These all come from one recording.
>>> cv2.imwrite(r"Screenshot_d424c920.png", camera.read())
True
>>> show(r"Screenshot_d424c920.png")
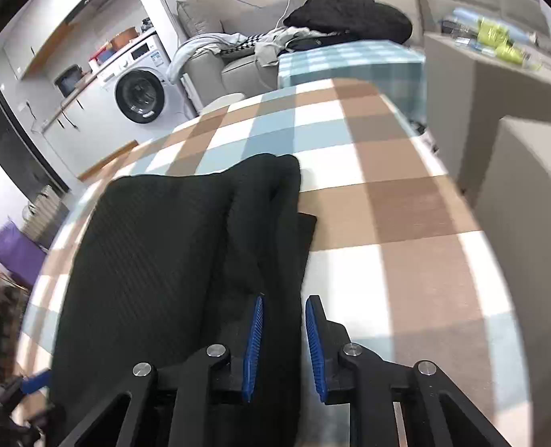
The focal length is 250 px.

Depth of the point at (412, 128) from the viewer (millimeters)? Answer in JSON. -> {"value_mm": 250}
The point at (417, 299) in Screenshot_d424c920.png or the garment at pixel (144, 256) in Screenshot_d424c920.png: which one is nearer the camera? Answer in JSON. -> {"value": "point at (417, 299) in Screenshot_d424c920.png"}
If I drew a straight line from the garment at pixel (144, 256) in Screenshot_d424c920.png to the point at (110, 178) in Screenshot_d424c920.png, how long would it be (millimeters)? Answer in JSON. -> {"value_mm": 416}
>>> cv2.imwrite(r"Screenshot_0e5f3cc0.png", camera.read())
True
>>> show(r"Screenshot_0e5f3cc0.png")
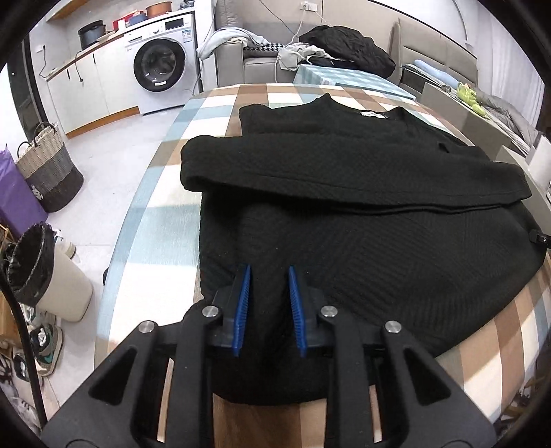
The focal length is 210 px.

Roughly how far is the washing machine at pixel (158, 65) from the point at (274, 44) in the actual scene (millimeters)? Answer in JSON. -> {"value_mm": 1016}
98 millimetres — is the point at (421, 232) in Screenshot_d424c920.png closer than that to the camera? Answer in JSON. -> {"value": false}
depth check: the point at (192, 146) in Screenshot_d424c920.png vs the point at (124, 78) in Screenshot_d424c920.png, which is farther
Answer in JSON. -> {"value": "point at (124, 78) in Screenshot_d424c920.png"}
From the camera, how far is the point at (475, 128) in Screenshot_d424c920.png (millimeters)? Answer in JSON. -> {"value_mm": 415}
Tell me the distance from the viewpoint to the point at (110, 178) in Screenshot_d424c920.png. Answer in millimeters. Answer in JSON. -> {"value_mm": 466}
